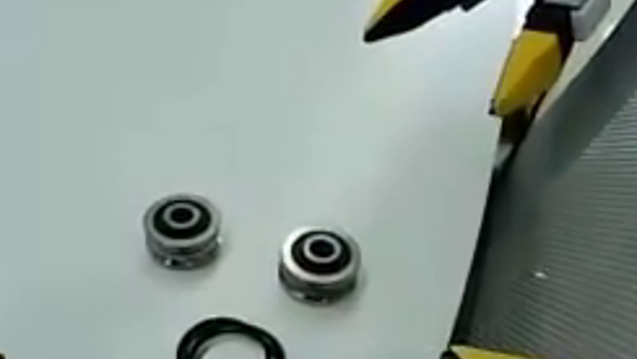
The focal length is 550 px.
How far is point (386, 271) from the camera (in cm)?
28.7
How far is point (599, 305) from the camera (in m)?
0.204
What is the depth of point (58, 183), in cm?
34.1
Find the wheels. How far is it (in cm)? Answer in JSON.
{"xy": [188, 232], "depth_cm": 28.4}
